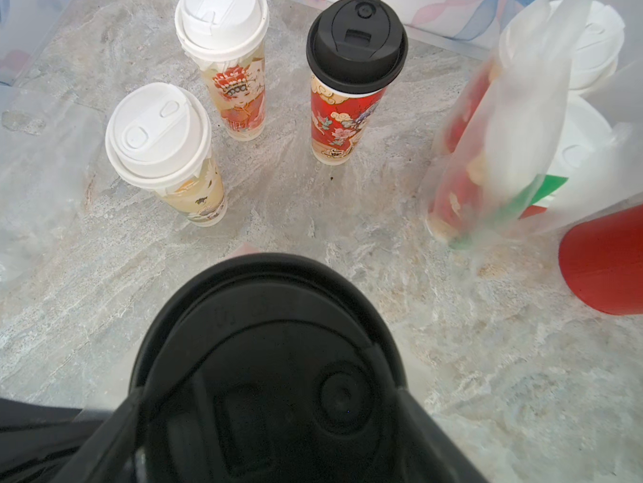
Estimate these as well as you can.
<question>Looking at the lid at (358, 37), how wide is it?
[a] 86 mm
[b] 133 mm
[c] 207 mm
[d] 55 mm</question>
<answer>a</answer>
